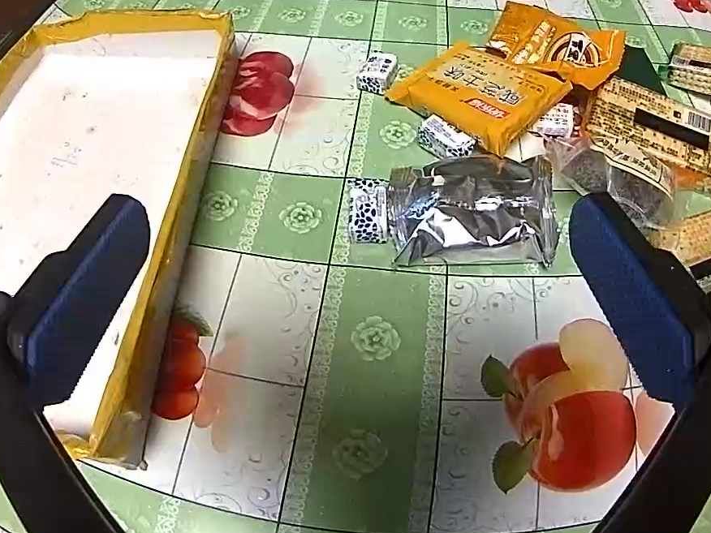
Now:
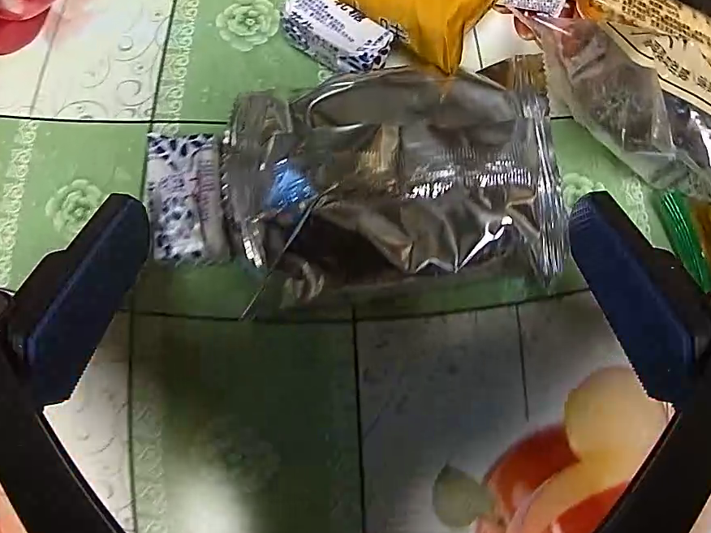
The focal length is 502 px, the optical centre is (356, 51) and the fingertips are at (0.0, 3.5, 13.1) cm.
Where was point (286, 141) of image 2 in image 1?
[419, 184]
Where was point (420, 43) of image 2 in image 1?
[488, 144]
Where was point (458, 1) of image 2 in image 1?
[507, 124]
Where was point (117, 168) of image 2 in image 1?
[324, 198]
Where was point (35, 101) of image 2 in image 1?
[271, 162]
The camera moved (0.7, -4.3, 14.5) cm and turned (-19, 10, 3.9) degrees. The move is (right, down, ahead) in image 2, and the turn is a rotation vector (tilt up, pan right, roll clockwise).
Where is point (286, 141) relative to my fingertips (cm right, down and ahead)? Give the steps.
Same point in image 1: (419, 184)
Lens distortion: small
With the camera's turn undone = (419, 184) rotated by (19, -10, -3.9) degrees = (333, 12)
Parallax in y = 12 - 141 = -129 px
Pixels from centre = 12 - 51 = -39 px
Depth = (focal length × move down - pixels from centre × move ahead) / parallax = (502 × (-4.3) - (-39) × 14.5) / (-129) = (-2158.6 - (-565.5)) / (-129) = -1593.1 / (-129) = 12.3 cm
Right of the camera = (x - centre x) × depth / focal length = (286 - 356) × 12.3 / 502 = -1.7 cm
Down from the camera = (y - centre y) × depth / focal length = (141 - 51) × 12.3 / 502 = 2.2 cm
Offset = (right, down, depth) - fingertips = (-1.7, 2.2, 12.3) - (0.0, 3.5, 13.1) = (-1.7, -1.3, -0.8) cm
Is that point where the fingertips would close? maybe
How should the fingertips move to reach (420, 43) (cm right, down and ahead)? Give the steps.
Same point in image 1: (488, 144)
Lens distortion: small
With the camera's turn undone = (488, 144) rotated by (19, -10, -3.9) degrees = (397, -31)
Parallax in y = -31 - 43 = -74 px
Pixels from centre = -31 - 51 = -82 px
Depth = (focal length × move down - pixels from centre × move ahead) / parallax = (502 × (-4.3) - (-82) × 14.5) / (-74) = (-2158.6 - (-1189)) / (-74) = -969.6 / (-74) = 13.1 cm
Right of the camera = (x - centre x) × depth / focal length = (420 - 356) × 13.1 / 502 = 1.7 cm
Down from the camera = (y - centre y) × depth / focal length = (43 - 51) × 13.1 / 502 = -0.2 cm
Offset = (right, down, depth) - fingertips = (1.7, -0.2, 13.1) - (0.0, 3.5, 13.1) = (1.7, -3.7, 0.0) cm
Is that point where the fingertips would close? no
